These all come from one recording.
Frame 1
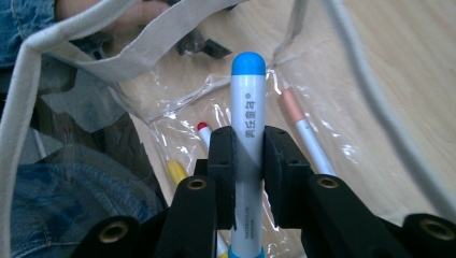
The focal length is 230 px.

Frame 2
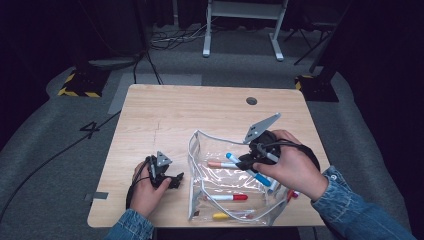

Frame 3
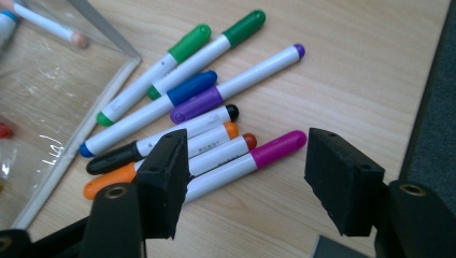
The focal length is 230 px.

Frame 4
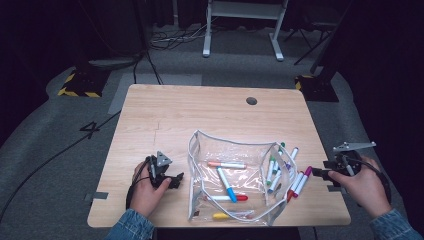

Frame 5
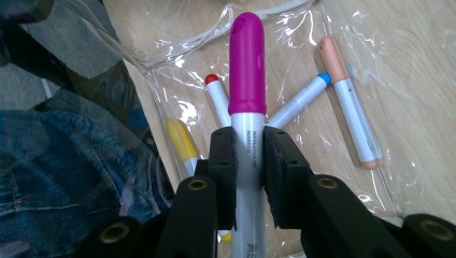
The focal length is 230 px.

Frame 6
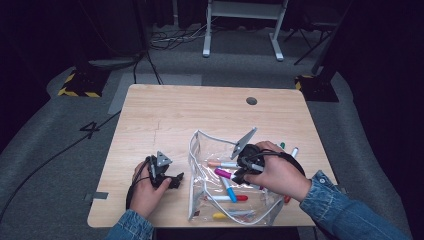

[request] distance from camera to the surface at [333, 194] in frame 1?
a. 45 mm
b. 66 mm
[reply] b. 66 mm
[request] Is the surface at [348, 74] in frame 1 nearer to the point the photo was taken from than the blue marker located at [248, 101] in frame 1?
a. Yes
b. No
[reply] b. No
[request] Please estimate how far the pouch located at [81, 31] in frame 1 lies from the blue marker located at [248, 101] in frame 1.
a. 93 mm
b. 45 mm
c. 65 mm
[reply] a. 93 mm
